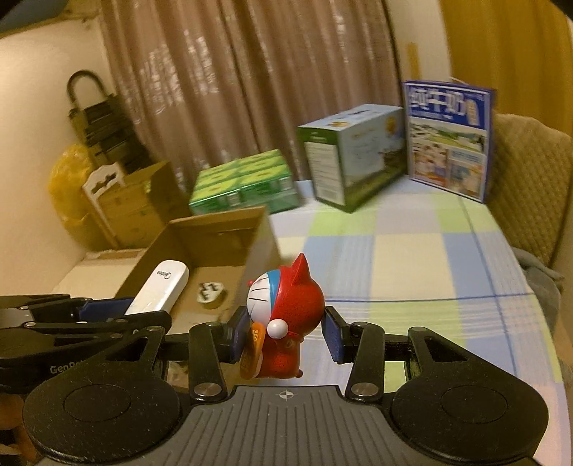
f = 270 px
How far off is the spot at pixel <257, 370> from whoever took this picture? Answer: 117 millimeters or so.
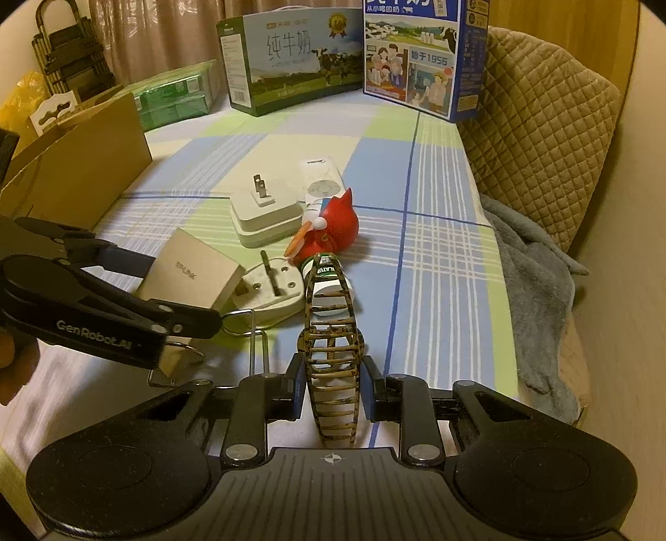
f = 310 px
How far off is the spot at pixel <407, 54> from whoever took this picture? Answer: 426 millimeters or so.
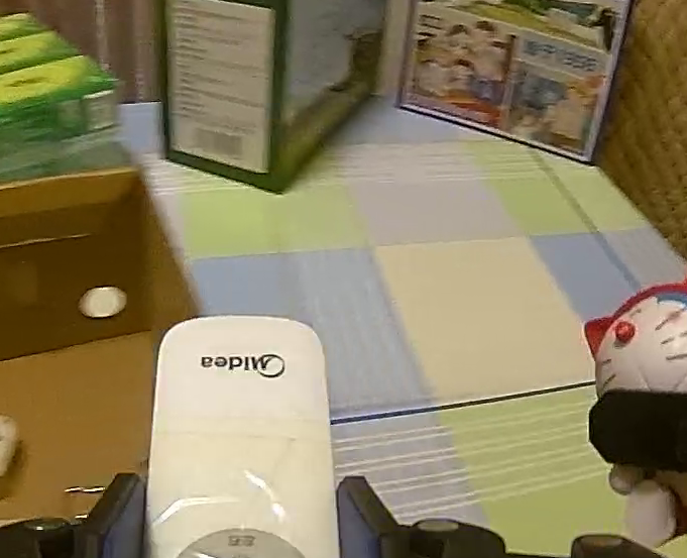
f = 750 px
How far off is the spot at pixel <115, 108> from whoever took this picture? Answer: 597 millimeters or so.
